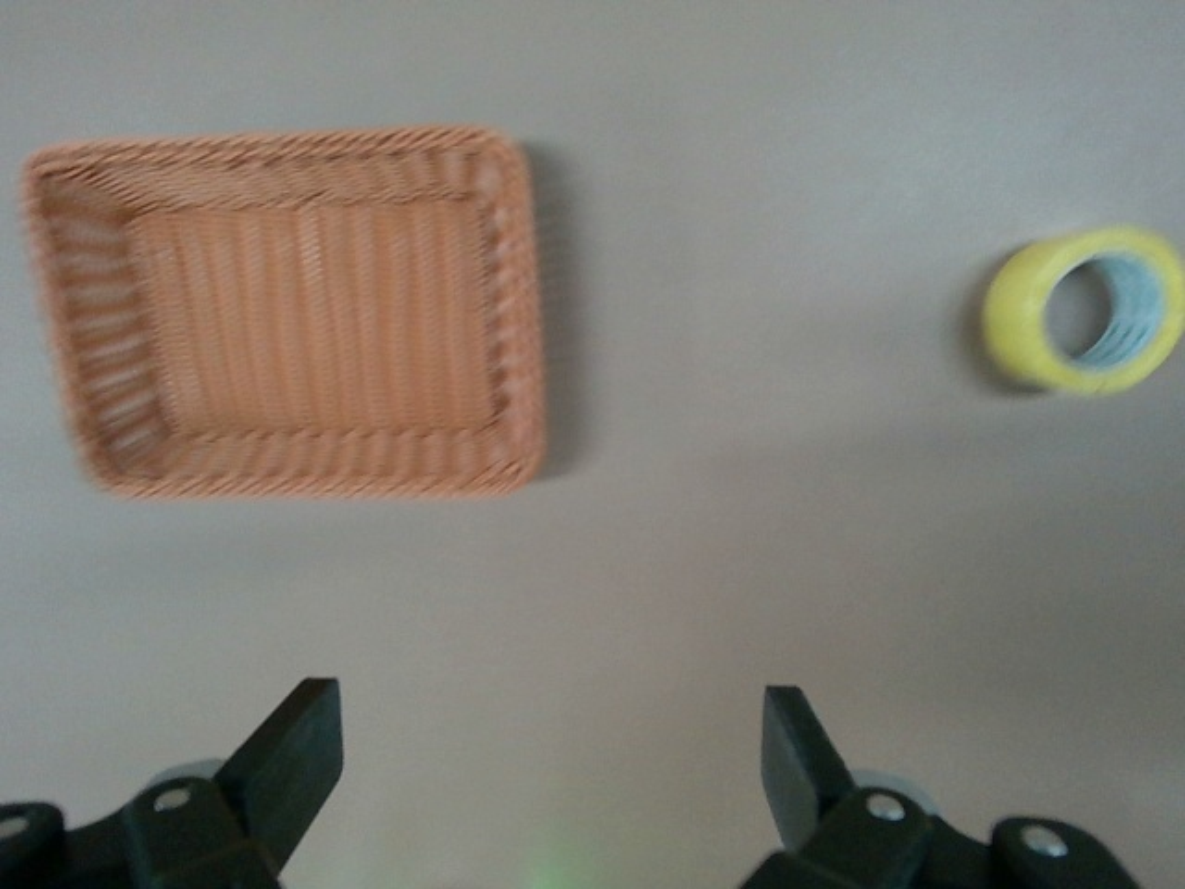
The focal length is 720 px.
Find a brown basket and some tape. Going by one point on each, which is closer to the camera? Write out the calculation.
Brown basket: pixel (299, 313), depth ≈ 54.7 cm
Tape: pixel (1137, 263), depth ≈ 47.1 cm
Comparison: 47.1 < 54.7
Closer: tape
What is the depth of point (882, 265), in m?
0.523
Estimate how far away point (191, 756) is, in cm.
64.9
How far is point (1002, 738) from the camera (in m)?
0.606
